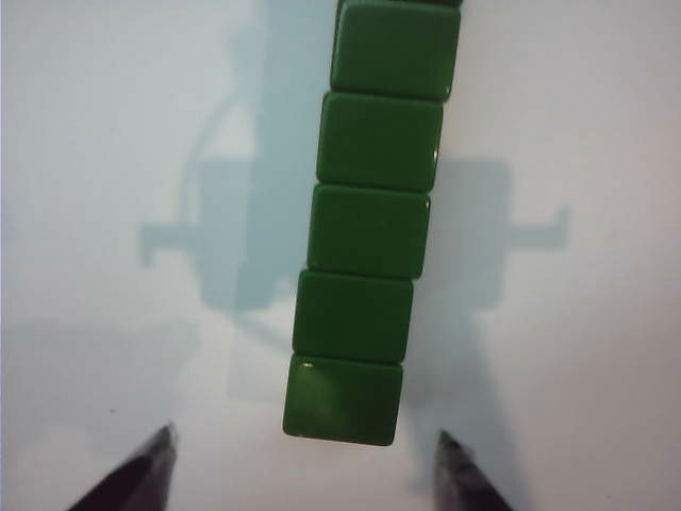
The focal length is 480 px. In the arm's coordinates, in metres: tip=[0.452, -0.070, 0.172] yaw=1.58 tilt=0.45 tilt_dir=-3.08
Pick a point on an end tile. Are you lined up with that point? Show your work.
End tile: at (343, 399)
Where the gripper would land: (330, 343)
Error right in the image ≈ 0.005 m
Error up in the image ≈ -0.022 m
Image right, in the arm's axes = (cos(yaw), sin(yaw)) = (cos(1.58), sin(1.58)) = (-0.009, 1.000)
Image up, in the arm's axes = (-sin(yaw), cos(yaw)) = (-1.000, -0.009)
Move = error right * image right + error up * image up = 0.005 * (-0.009, 1.000) + (-0.022) * (-1.000, -0.009) = (0.022, 0.005) m
Goal = tip + move = (0.452, -0.070) + (0.022, 0.005) = (0.474, -0.065) m
Distance to move = sqrt(0.022^2 + 0.005^2) = 0.023 m
Lined up (within 0.02 m)? 0.023 >= 0.02, so no
